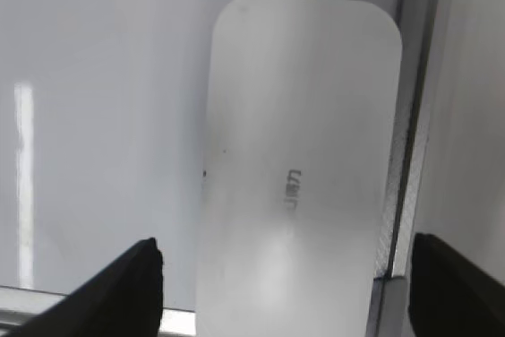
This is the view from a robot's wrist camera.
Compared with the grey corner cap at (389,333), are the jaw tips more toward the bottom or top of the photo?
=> top
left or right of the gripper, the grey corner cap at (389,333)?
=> right
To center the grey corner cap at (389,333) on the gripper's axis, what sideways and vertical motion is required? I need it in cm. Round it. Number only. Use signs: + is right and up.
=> 4, -6
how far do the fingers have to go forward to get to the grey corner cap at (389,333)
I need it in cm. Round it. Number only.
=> 4
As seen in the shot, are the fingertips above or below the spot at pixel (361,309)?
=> above
